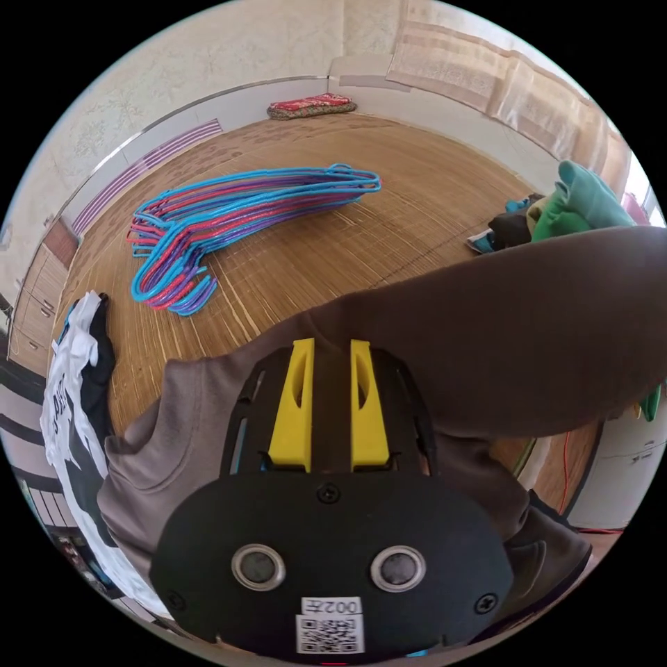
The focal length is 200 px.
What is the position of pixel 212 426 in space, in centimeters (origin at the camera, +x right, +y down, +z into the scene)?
(-11.2, 7.9, 14.7)

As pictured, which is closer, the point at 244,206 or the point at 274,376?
the point at 274,376

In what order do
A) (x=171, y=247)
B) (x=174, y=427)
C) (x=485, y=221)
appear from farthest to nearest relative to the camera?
1. (x=485, y=221)
2. (x=171, y=247)
3. (x=174, y=427)

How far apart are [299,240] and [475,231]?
0.343 meters

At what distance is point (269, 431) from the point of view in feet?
0.224

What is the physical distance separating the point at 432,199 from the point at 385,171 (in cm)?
15.2

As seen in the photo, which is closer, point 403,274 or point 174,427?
point 174,427

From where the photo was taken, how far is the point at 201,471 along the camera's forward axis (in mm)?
130

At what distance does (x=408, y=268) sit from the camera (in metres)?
0.250

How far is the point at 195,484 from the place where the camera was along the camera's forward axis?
0.408 ft

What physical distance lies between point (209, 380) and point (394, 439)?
172 mm

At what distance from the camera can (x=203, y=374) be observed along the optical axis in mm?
163

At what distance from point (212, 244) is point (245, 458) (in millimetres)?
306

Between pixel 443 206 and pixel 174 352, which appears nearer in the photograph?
pixel 174 352

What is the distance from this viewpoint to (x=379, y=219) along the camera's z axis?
0.294m

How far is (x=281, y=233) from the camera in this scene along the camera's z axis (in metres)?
0.276

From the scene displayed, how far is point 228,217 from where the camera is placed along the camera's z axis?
0.200m

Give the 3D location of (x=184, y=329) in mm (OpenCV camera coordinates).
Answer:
(-199, -13, 213)

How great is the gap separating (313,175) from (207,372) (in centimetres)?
29.5

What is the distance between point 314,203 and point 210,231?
0.153 meters

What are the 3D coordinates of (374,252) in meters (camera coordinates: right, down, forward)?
(0.056, -0.124, 0.260)

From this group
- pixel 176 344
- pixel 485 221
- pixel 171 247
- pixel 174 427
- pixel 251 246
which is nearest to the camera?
pixel 174 427

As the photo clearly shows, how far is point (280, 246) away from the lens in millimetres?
265
